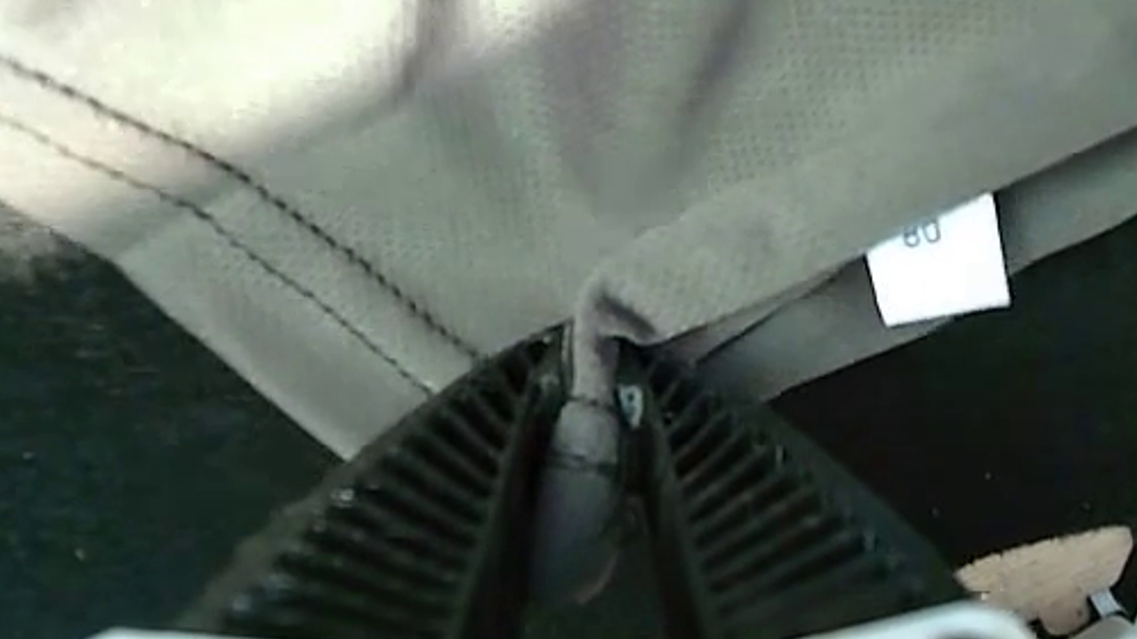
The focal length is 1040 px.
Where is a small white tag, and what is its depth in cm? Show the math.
Pixel: (907, 268)
Edge pixels: (871, 272), (1002, 249)
Apparent span = sqrt((1002 - 871)**2 + (272 - 249)**2) = 133 px
Physical span ~ 1.6 cm
Depth = focal length * physical span / apparent span = 1040 * 1.6 / 133 = 12.5 cm
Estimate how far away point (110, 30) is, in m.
0.11
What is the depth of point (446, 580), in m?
0.09
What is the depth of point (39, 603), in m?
0.16
